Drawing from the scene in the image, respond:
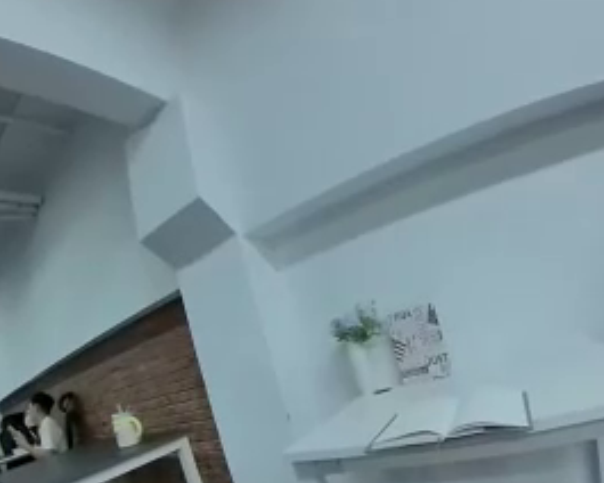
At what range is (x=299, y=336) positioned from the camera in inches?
53.99

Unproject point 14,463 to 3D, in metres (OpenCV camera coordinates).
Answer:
(-2.857, 1.927, 2.340)

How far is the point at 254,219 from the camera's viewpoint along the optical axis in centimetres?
136.7

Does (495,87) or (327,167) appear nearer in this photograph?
(495,87)

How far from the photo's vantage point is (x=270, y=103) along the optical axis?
1.403 metres

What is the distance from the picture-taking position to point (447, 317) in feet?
3.547

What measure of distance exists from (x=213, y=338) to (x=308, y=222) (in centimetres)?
62.2

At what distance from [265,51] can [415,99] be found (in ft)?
2.364

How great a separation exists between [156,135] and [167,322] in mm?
983

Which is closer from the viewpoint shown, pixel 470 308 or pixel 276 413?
pixel 470 308

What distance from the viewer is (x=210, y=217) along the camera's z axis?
1.335 m

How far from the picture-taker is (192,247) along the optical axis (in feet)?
4.746

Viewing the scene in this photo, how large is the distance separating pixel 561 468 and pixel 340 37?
171.4 centimetres

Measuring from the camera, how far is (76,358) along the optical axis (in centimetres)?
246.2

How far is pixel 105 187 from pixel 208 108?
100.1cm

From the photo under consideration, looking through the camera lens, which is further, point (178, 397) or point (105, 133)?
point (105, 133)

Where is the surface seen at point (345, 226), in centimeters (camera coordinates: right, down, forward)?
(16.4, -5.9, 133.1)

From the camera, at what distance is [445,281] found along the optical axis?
3.626ft

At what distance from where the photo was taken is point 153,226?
1417 mm

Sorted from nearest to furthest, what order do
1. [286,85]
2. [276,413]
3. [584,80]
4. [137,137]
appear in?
[584,80] < [276,413] < [286,85] < [137,137]

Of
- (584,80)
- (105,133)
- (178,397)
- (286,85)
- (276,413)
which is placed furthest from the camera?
(105,133)

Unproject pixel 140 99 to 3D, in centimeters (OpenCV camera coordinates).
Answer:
(-67.9, -62.5, 142.4)

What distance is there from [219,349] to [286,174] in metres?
0.743
